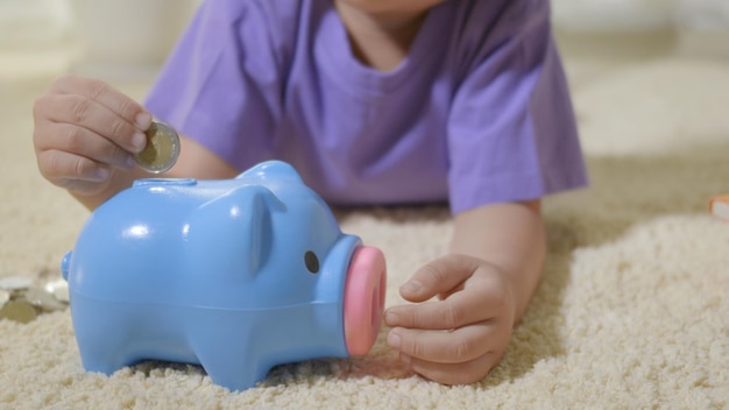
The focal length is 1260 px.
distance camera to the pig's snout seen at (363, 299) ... 58.5 centimeters
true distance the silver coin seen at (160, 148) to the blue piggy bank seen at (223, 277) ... 10.5 centimeters
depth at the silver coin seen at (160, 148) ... 64.3 centimeters
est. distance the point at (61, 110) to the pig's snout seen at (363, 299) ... 19.3 centimeters
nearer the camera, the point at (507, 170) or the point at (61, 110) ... the point at (61, 110)
